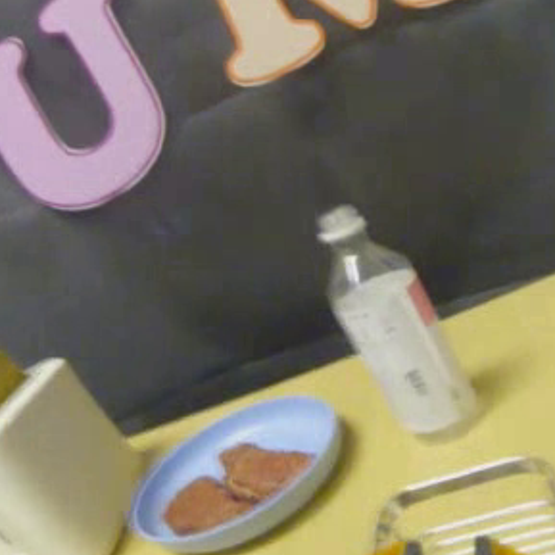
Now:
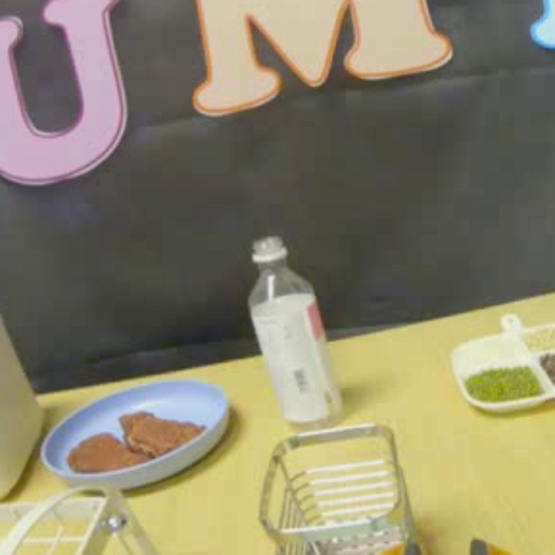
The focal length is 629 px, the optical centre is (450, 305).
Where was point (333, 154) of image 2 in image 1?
[407, 100]
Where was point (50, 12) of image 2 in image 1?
[47, 21]
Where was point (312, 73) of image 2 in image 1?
[357, 14]
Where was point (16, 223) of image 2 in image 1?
[77, 252]
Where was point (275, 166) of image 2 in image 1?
[344, 127]
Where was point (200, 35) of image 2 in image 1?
[217, 2]
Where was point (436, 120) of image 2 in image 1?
[516, 38]
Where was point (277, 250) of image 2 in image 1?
[351, 223]
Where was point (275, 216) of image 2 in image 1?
[362, 182]
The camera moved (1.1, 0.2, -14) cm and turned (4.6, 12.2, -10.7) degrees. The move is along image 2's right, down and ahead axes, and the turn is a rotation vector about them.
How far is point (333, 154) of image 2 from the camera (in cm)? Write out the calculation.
Match in image 1: (407, 100)
Lens distortion: too large to triangulate
Depth by eye ≈ 82.8 cm
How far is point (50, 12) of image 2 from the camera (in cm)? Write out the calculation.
Match in image 1: (47, 21)
Lens distortion: too large to triangulate
Depth by eye ≈ 69.1 cm
